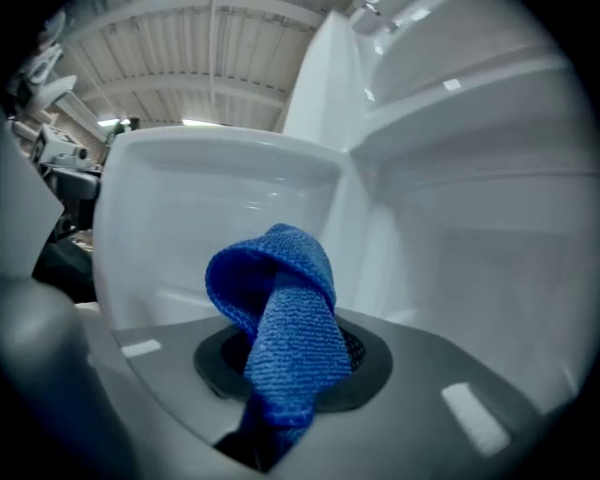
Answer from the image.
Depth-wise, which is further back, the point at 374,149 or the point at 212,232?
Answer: the point at 212,232
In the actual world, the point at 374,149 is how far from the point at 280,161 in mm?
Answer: 90 mm
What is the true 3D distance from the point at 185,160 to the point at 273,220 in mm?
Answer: 120 mm
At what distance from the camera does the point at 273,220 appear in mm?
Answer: 143 mm
